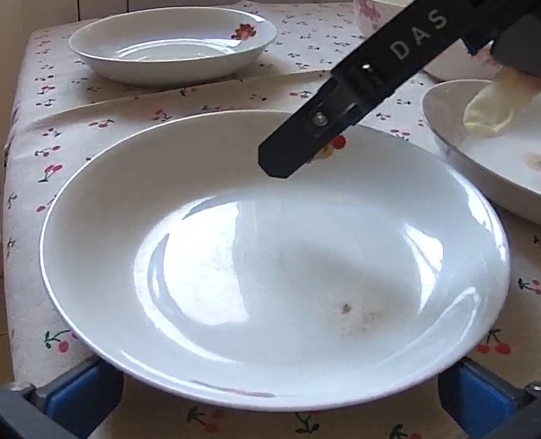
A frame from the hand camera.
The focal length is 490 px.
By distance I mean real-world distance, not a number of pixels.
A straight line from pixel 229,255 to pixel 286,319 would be 4.2 cm long.
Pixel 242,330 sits 17.1 cm from the camera.
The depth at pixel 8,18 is 69.3 cm.
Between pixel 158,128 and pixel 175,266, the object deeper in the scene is pixel 158,128.
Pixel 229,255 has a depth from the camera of 20.4 cm.
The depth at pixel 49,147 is 29.0 cm.
